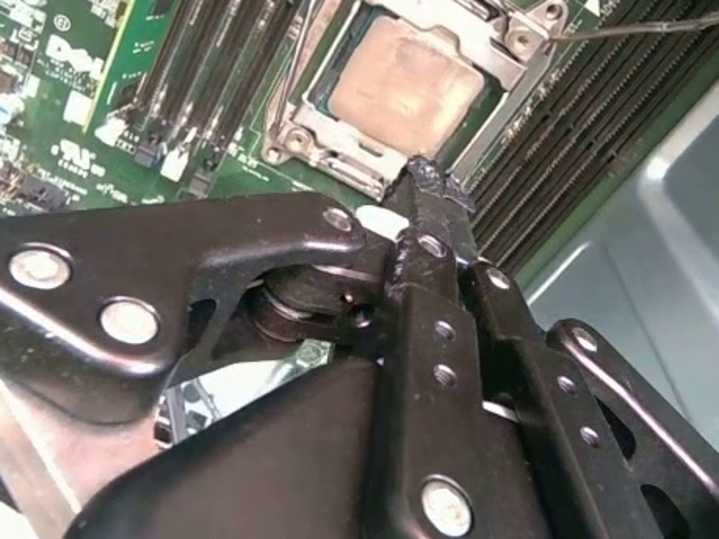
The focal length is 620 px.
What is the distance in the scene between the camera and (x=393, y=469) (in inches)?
2.56

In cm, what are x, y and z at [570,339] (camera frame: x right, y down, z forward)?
(4.0, 1.3, 11.5)

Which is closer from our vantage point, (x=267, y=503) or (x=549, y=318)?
(x=267, y=503)

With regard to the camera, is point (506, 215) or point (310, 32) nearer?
point (310, 32)

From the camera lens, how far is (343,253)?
108 mm

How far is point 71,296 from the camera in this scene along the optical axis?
69mm

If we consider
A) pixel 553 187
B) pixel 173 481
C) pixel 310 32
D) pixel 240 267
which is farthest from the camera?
pixel 553 187

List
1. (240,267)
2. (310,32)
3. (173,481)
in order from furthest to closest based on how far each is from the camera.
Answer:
1. (310,32)
2. (240,267)
3. (173,481)

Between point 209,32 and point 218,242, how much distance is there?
138mm

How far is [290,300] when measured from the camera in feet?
0.355

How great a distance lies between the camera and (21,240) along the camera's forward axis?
7.2 cm

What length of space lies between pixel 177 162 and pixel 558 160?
0.451 feet

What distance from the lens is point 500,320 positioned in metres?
0.110

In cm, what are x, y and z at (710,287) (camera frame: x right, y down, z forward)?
(10.2, 0.5, 17.7)

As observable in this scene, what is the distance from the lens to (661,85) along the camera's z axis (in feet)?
0.682

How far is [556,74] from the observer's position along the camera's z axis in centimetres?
20.8

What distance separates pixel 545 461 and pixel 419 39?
0.502ft

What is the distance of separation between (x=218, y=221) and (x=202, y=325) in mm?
16

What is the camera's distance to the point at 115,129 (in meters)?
0.209

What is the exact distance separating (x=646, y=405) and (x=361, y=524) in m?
0.063

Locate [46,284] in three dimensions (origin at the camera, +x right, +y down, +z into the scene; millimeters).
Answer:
(-34, 2, 69)

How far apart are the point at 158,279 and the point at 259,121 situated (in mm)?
157
